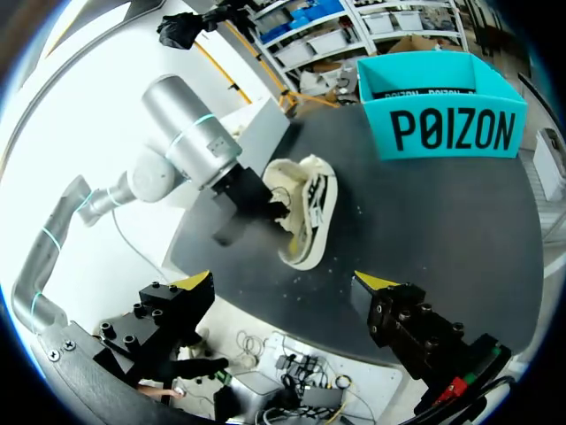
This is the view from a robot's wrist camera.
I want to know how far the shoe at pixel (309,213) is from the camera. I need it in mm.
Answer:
341 mm
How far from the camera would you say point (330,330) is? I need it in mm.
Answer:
262 mm
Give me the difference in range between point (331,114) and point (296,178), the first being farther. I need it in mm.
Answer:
199 mm
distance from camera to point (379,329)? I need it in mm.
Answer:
69 mm
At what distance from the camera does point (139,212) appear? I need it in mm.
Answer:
1232 mm
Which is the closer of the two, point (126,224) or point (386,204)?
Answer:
Point (386,204)
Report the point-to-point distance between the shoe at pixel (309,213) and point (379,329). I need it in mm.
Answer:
277 mm
